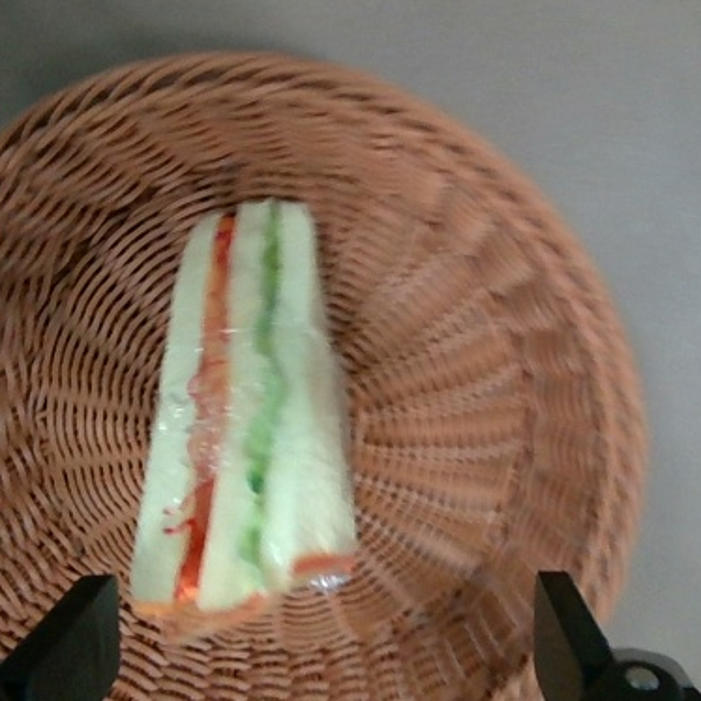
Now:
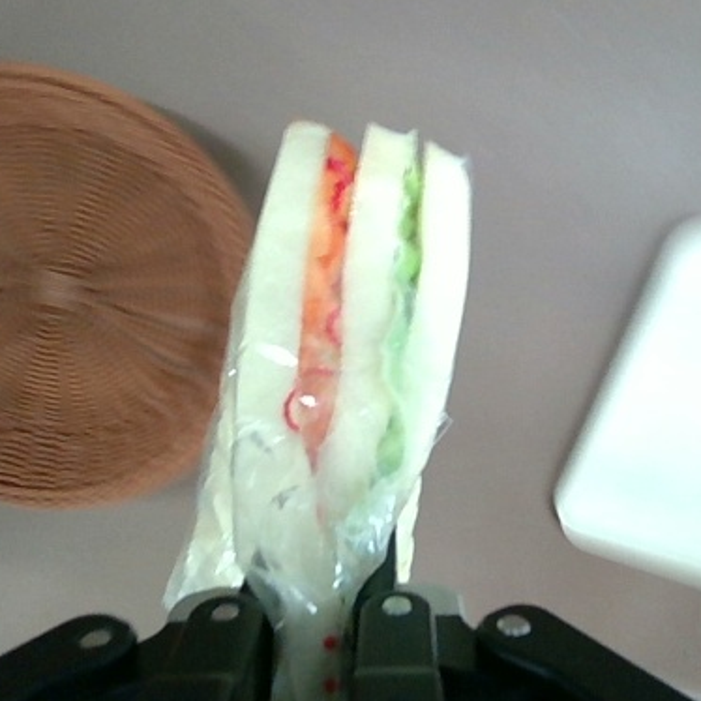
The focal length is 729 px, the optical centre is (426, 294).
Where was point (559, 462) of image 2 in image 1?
out of view
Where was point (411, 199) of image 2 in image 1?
moved
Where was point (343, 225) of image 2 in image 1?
moved
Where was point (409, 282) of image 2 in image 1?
moved
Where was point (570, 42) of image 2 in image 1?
out of view
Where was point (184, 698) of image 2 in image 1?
on the gripper
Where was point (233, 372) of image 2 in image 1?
moved
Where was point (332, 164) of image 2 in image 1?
moved
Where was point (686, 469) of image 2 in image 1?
out of view
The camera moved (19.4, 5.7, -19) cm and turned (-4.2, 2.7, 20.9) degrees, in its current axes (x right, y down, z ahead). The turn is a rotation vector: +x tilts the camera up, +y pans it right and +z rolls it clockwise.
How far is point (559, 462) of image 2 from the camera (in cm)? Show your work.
Match in image 1: out of view, so can't triangulate
Depth by eye ≈ 55.8 cm
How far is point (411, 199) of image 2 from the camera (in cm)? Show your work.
Match in image 1: it moved, so can't triangulate
Depth by eye ≈ 15.6 cm
